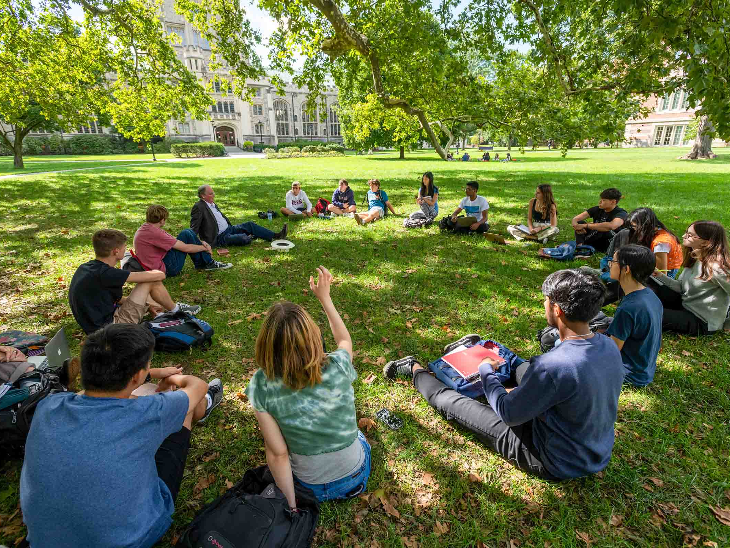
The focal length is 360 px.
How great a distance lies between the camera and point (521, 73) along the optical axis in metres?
11.1

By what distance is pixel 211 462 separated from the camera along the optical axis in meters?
2.98

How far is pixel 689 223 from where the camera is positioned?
30.3ft

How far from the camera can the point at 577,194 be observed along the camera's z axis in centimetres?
1399

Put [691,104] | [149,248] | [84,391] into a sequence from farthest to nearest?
1. [149,248]
2. [691,104]
3. [84,391]

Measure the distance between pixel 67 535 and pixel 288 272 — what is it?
203 inches

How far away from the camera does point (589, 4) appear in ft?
25.8

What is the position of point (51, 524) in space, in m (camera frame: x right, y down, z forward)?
(-1.51, 1.21, 1.72)

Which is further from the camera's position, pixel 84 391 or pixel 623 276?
pixel 623 276

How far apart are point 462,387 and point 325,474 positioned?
1.59 metres

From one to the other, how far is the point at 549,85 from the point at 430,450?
36.5 ft

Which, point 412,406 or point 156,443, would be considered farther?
point 412,406

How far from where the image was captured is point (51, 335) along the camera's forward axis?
4722 mm

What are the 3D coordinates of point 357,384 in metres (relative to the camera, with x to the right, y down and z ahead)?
(-0.08, 1.19, 3.86)

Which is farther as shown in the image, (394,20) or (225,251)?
(394,20)

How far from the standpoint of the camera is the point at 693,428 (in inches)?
128

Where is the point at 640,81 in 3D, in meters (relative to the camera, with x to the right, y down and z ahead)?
(4.86, -3.41, 6.36)

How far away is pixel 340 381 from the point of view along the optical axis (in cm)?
227

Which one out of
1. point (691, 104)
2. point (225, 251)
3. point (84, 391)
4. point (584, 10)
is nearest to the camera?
point (84, 391)

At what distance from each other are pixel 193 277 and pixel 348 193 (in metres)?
5.91

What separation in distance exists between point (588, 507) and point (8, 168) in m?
35.5

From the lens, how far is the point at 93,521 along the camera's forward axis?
1.74 m

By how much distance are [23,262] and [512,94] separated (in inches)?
482
